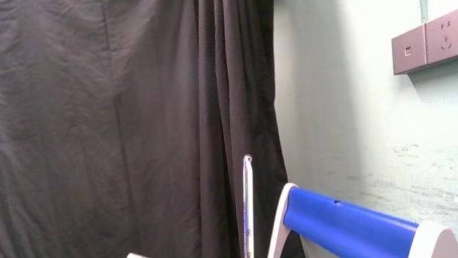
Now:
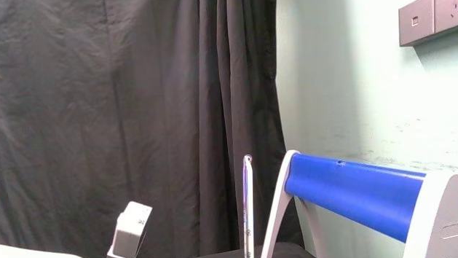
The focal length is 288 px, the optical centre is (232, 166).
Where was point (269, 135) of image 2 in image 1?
[269, 157]
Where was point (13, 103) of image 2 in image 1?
[18, 129]
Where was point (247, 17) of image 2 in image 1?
[245, 44]
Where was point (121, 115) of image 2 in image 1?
[123, 139]
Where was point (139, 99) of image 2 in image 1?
[141, 123]
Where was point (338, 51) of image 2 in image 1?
[335, 75]
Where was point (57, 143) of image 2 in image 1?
[61, 167]
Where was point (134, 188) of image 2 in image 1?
[136, 210]
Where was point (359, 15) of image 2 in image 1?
[354, 42]
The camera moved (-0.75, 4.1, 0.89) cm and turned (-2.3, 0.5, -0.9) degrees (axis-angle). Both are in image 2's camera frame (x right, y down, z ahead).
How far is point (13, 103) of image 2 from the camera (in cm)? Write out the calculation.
Match in image 1: (18, 129)
Lens distortion: small
With the camera's turn undone = (18, 129) rotated by (2.3, -0.5, 0.9) degrees = (13, 113)
Shift in y = 113 - 103 = 10 px
Pixels from centre = 113 - 166 = -53 px
Depth = (focal length × move down - pixels from centre × move ahead) / shift = (288 × 4.1 - (-53) × 0.89) / 10 = (1180.8 - (-47.17)) / 10 = 1227.97 / 10 = 122.8 cm
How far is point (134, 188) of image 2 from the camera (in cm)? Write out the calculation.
Match in image 1: (136, 210)
Lens distortion: small
With the camera's turn undone = (136, 210) rotated by (2.3, -0.5, 0.9) degrees = (133, 197)
Shift in y = 197 - 188 = 9 px, too small to triangulate
Estimated depth ≈ 120.9 cm
